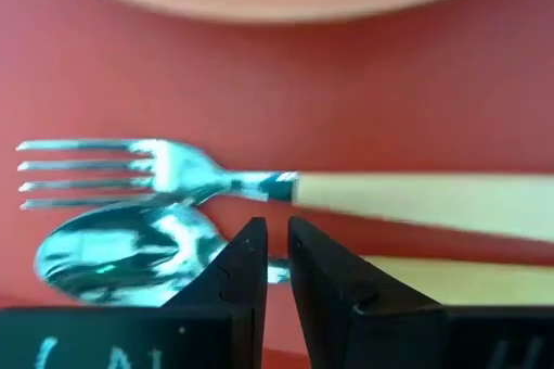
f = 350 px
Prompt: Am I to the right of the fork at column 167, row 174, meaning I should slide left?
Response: yes

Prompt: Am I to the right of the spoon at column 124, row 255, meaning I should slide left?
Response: yes

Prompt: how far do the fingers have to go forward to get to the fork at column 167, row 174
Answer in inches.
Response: 1.0 inches

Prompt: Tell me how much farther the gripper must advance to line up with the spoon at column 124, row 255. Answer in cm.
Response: 1.2 centimetres

